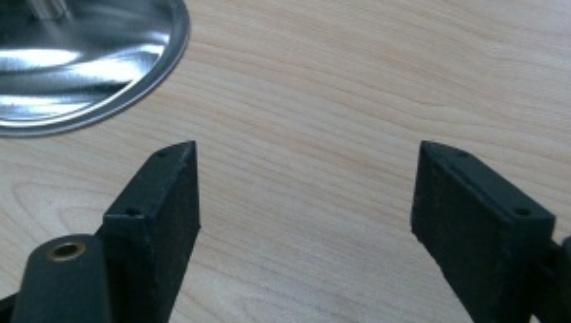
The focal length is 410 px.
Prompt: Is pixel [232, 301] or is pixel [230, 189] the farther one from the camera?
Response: Pixel [230, 189].

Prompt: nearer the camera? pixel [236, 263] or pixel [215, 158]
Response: Pixel [236, 263].

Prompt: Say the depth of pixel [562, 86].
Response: 22.1 centimetres.

